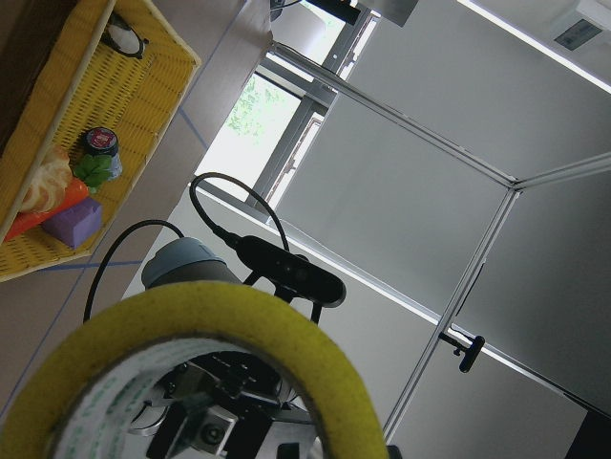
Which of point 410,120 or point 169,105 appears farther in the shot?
point 410,120

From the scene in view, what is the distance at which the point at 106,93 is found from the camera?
0.656m

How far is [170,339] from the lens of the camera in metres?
0.115

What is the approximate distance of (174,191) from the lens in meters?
1.272

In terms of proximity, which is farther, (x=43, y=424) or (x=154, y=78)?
(x=154, y=78)

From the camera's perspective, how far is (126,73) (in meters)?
0.677

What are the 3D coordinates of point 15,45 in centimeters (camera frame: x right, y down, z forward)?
(-30.0, -19.2, 45.5)

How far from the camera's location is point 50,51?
0.506m

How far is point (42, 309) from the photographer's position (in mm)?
838

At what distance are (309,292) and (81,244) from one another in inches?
22.67

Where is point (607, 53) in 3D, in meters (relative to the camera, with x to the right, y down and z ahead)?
(1.669, -0.984, 2.429)

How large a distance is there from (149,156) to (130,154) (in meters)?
0.031

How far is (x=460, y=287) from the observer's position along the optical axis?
55.44 inches

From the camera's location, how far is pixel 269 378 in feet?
0.874

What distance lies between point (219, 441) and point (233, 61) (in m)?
1.092

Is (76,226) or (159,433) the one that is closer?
(159,433)

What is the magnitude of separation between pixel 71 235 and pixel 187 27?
429 mm

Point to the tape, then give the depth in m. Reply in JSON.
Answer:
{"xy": [239, 315], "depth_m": 0.115}
